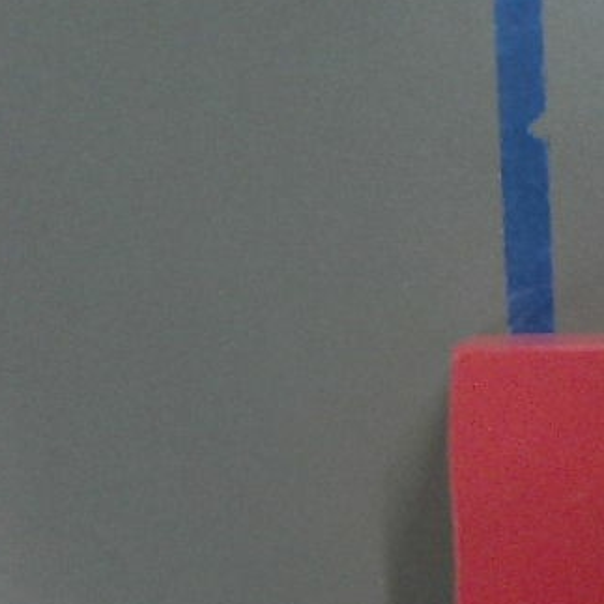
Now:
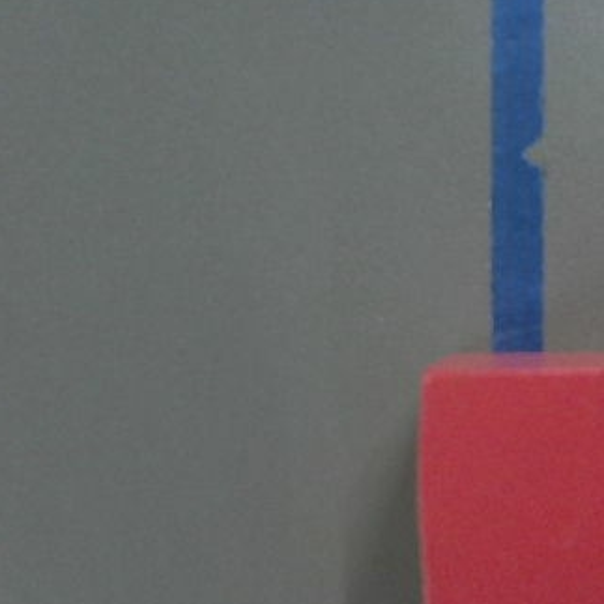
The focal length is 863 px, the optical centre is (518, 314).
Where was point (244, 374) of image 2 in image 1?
[284, 340]
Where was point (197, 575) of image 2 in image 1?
[251, 521]
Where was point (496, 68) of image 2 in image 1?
[500, 51]
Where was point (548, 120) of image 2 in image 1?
[550, 96]
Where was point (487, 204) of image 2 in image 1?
[497, 176]
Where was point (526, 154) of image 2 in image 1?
[531, 128]
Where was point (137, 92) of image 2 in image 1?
[176, 88]
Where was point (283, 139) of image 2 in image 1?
[310, 125]
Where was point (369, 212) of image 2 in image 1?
[391, 187]
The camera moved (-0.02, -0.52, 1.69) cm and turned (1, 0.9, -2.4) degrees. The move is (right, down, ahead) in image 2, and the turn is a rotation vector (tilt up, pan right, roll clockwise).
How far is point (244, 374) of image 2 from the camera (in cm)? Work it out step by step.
Same point in image 1: (284, 340)
Lens distortion: small
With the camera's turn undone = (284, 340) rotated by (-1, -0.9, 2.4) degrees = (268, 345)
Disparity in y = 345 − 374 = -29 px
Pixels from centre = 345 − 314 = 31 px
Depth = (focal length × move down − pixels from centre × move ahead) ÷ disparity = (863 × (-0.52) − 31 × 1.69) ÷ (-29) = (-448.76 − 52.39) ÷ (-29) = -501.15 ÷ (-29) = 17.3 cm
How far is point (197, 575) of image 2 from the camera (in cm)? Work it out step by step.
Same point in image 1: (251, 521)
Lens distortion: small
With the camera's turn undone = (251, 521) rotated by (-1, -0.9, 2.4) degrees = (226, 526)
Disparity in y = 526 − 575 = -49 px
Pixels from centre = 526 − 314 = 212 px
Depth = (focal length × move down − pixels from centre × move ahead) ÷ disparity = (863 × (-0.52) − 212 × 1.69) ÷ (-49) = (-448.76 − 358.28) ÷ (-49) = -807.04 ÷ (-49) = 16.5 cm
